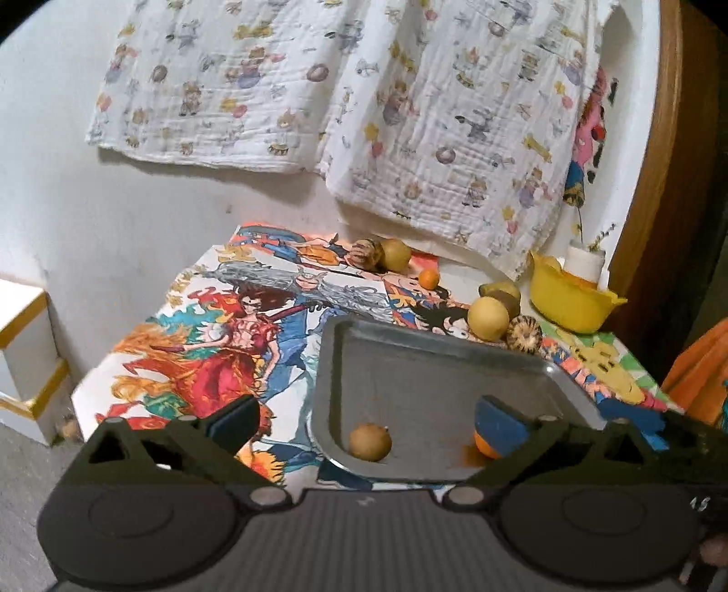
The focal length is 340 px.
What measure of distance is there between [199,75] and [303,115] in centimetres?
22.3

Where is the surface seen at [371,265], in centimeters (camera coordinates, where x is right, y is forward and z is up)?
(0.6, 54.0, 8.0)

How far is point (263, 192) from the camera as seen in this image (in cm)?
56.6

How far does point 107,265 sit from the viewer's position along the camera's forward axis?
23.01 inches

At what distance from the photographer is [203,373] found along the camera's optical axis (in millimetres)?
236

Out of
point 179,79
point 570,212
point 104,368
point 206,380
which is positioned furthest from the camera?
point 570,212

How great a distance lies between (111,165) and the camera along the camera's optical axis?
48.9cm

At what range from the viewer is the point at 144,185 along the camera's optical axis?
522 millimetres

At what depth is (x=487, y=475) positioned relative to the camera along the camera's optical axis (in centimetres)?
6.6

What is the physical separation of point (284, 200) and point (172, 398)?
1.533 ft

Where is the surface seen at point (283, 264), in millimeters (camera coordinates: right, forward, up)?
(-117, 458, 71)

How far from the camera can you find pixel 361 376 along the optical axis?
290mm

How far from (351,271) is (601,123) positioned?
0.653 metres

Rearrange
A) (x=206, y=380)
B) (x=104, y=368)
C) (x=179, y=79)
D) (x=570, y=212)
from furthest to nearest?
(x=570, y=212), (x=179, y=79), (x=206, y=380), (x=104, y=368)

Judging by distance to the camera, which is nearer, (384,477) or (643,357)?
(384,477)

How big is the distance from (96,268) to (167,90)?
1.402 ft

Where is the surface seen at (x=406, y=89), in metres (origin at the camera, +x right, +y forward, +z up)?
(0.067, 0.472, 0.378)

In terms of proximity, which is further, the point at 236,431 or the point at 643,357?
the point at 643,357

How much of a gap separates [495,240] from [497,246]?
13 millimetres

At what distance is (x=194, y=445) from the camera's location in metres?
0.075

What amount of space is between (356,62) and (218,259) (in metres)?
0.386

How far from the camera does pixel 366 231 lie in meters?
0.595

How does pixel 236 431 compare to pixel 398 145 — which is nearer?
pixel 236 431
